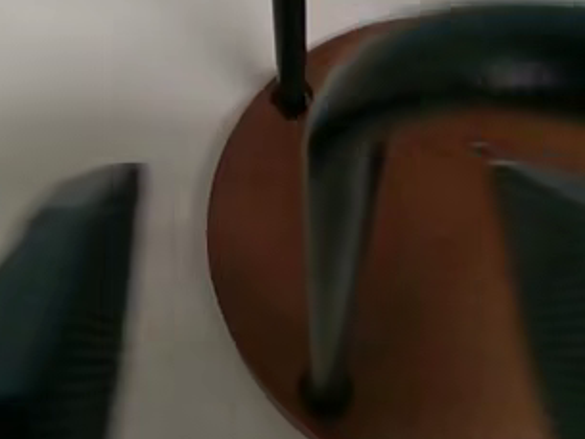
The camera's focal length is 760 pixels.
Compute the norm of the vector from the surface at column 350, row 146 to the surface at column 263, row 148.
4 inches or so.
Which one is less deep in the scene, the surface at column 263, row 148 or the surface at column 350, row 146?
The surface at column 350, row 146, it seems.
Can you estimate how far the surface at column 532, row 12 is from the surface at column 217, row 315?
roughly 5 inches
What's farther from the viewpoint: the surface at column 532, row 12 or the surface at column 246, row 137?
My answer is the surface at column 246, row 137.
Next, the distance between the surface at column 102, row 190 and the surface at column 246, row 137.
Best guess: 4 inches.
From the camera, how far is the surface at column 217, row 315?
About 6 inches from the camera.
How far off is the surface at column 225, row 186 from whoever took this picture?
Close to 7 inches.
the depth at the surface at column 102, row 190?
It's roughly 3 inches from the lens.
